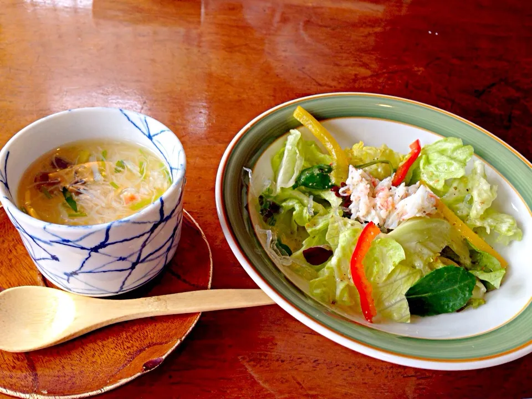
Is the wooden spoon handle farther from the camera than the green salad at (385, 224)? Reply YES or NO. NO
Is the spot at (435, 117) farther from the camera than the clear broth? Reply YES or NO. YES
Is the spot at (137, 200) farther from the camera than the crab meat on salad at (385, 199)? Reply YES or NO. NO
